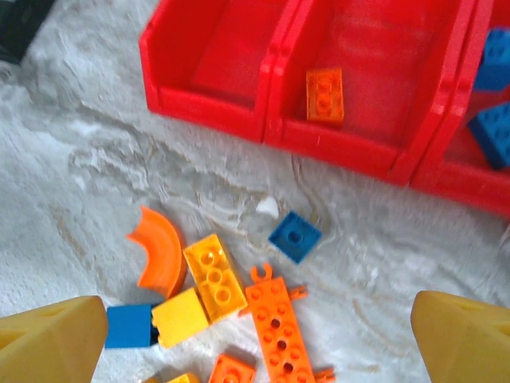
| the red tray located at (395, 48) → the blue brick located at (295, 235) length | 8.2 in. |
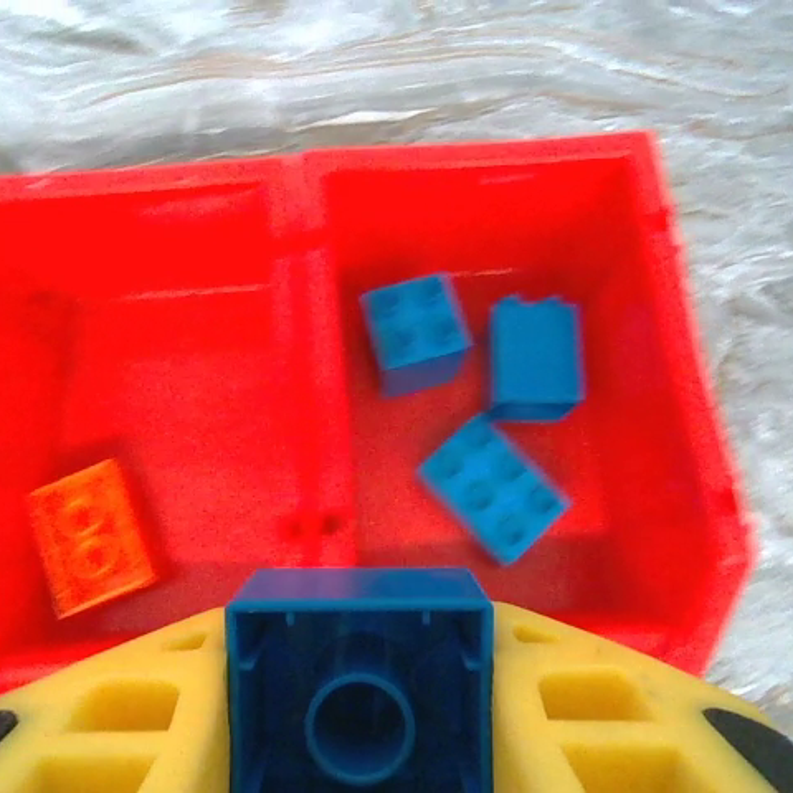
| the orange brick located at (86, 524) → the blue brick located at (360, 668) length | 7.8 in. |
